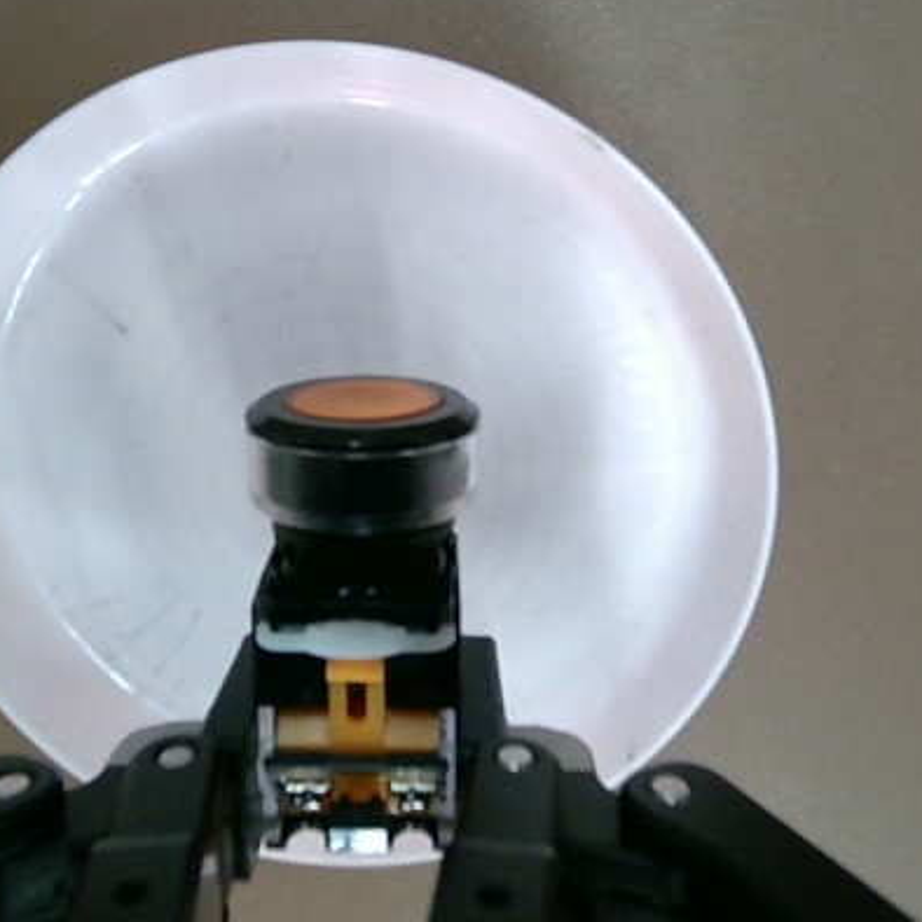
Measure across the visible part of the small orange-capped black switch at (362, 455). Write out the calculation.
Actual size: about 3.0 cm
Edge pixels: (256, 455), (469, 455)
Size in pixels = 469 - 256 = 213 px
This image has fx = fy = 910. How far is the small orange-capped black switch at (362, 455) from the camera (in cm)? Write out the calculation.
Depth = focal length * actual size / size in pixels = 910 * 3.0 / 213 = 12.8 cm
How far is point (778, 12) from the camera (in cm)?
17.9
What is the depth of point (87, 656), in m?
0.218
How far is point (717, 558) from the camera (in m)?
0.197
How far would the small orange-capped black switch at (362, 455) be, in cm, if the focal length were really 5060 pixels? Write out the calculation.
Depth = focal length * actual size / size in pixels = 5060 * 3.0 / 213 = 71.3 cm
